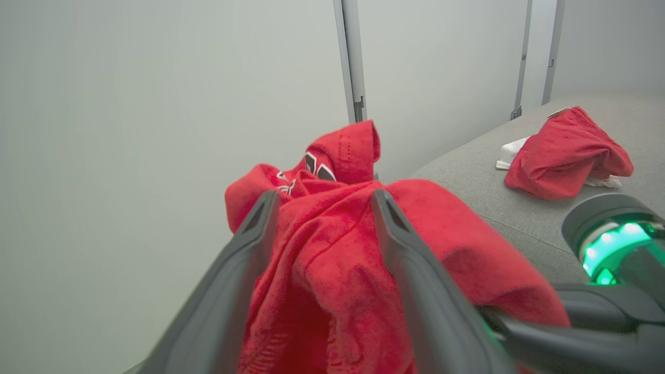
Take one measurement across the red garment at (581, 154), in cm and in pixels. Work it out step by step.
Actual span ~ 15.1 cm
Opposite edges: (540, 197), (604, 131)
Span in the image = sqrt((604 - 540)**2 + (197 - 131)**2) = 92 px
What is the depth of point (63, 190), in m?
0.42
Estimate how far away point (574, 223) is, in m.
0.14
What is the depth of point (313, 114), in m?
0.69
